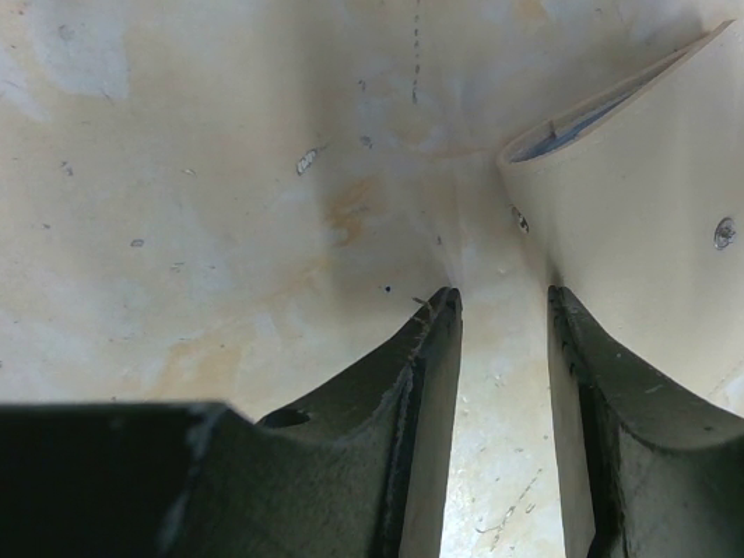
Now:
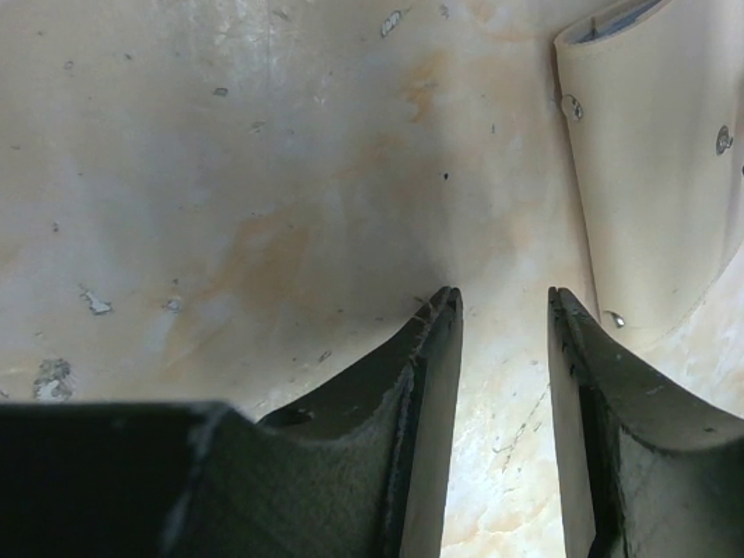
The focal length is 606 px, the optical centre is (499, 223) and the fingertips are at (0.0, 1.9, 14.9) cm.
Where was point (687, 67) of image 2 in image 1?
[675, 159]
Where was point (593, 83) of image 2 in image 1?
[544, 195]
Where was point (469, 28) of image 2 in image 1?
[398, 153]
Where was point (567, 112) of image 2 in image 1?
[517, 223]
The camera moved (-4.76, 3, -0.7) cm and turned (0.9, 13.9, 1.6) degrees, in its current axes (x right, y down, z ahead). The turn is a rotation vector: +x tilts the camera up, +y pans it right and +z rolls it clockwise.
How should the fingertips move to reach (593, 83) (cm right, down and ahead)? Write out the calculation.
Match in image 1: (544, 195)
Lens distortion: small
Corrected for the turn = (544, 195) rotated by (-0.9, -13.9, -1.6) degrees = (395, 205)
Parallax in x = 395 - 593 = -198 px
Pixels from centre = 395 - 499 = -104 px
Depth = (focal length * move right - pixels from centre * move ahead) / parallax = (606 * (-4.76) - (-104) * (-0.7)) / (-198) = (-2884.56 - 72.8) / (-198) = -2957.36 / (-198) = 14.9 cm
Right of the camera = (x - centre x) * depth / focal length = (593 - 499) * 14.9 / 606 = 2.3 cm
Down from the camera = (y - centre y) * depth / focal length = (83 - 223) * 14.9 / 606 = -3.4 cm
From the fingertips = (right, down, depth) - fingertips = (2.3, -3.4, 14.9) - (0.0, 1.9, 14.9) = (2.3, -5.3, 0.0) cm
Would the fingertips close on that exact spot? no
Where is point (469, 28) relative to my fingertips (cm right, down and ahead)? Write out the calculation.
Match in image 1: (398, 153)
Lens distortion: small
Corrected for the turn = (398, 153) rotated by (-0.9, -13.9, -1.6) degrees = (236, 163)
Parallax in x = 236 - 469 = -233 px
Pixels from centre = 236 - 499 = -263 px
Depth = (focal length * move right - pixels from centre * move ahead) / parallax = (606 * (-4.76) - (-263) * (-0.7)) / (-233) = (-2884.56 - 184.1) / (-233) = -3068.66 / (-233) = 13.2 cm
Right of the camera = (x - centre x) * depth / focal length = (469 - 499) * 13.2 / 606 = -0.7 cm
Down from the camera = (y - centre y) * depth / focal length = (28 - 223) * 13.2 / 606 = -4.2 cm
From the fingertips = (right, down, depth) - fingertips = (-0.7, -4.2, 13.2) - (0.0, 1.9, 14.9) = (-0.7, -6.1, -1.7) cm
Would the fingertips close on that exact spot? no
